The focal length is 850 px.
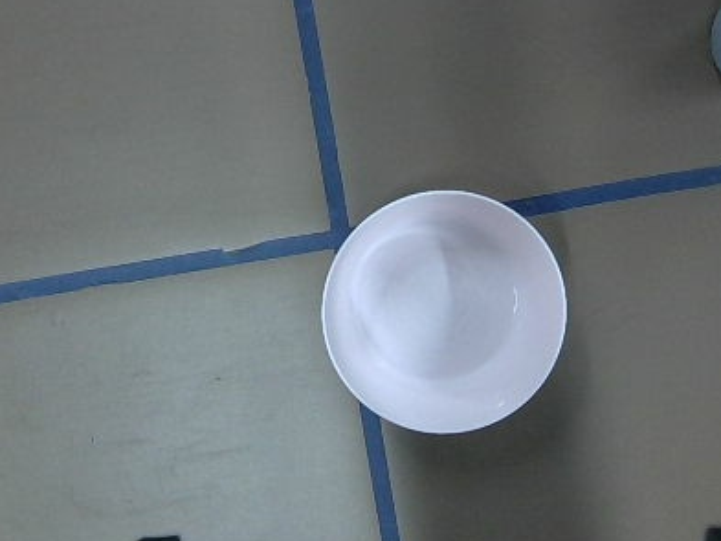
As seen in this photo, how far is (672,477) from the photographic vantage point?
1.552ft

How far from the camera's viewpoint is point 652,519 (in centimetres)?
47.6

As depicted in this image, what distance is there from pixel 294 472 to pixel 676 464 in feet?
0.693

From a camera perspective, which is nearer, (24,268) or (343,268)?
(343,268)

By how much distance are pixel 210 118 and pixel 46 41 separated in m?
0.096

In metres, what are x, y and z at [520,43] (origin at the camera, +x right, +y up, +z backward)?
(0.085, 0.122, -0.451)

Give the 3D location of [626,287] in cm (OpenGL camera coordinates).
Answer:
(14.5, -0.9, -46.3)

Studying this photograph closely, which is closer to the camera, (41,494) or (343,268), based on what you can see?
(343,268)

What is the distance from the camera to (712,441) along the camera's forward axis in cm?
47.1

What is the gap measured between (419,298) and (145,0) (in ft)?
0.709

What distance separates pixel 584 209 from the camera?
460 millimetres

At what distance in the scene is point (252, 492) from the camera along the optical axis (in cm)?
47.7

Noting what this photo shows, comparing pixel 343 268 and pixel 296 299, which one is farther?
pixel 296 299

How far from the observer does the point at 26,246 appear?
0.465 meters

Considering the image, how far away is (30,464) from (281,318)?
16.2 centimetres

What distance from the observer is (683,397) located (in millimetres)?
469

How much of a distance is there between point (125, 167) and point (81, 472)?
170 mm

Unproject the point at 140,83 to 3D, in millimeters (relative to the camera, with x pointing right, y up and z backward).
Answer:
(-118, 100, -456)

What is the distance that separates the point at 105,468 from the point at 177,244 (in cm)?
13.1

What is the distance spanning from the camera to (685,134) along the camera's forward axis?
45.5 centimetres

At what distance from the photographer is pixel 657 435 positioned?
1.545ft
